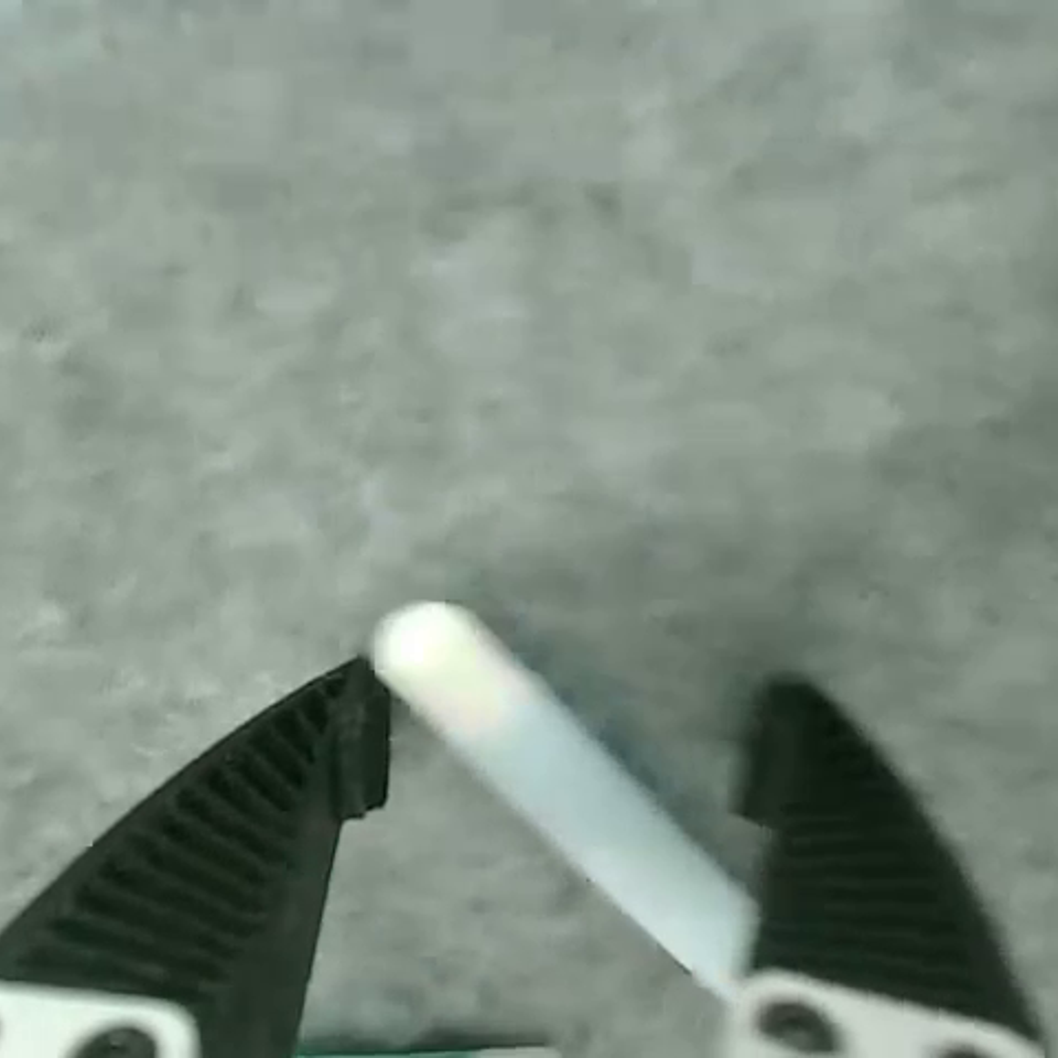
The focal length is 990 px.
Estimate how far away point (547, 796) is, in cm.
11.5
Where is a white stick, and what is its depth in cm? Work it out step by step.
Position in the image: (560, 790)
Edges: (536, 827), (612, 753)
Apparent span = sqrt((612 - 536)^2 + (827 - 753)^2) = 106 px
Physical span: about 1.3 cm
Distance from the camera = focal length * physical span / apparent span = 990 * 1.3 / 106 = 12.1 cm
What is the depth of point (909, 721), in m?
0.12
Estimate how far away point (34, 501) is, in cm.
11.1
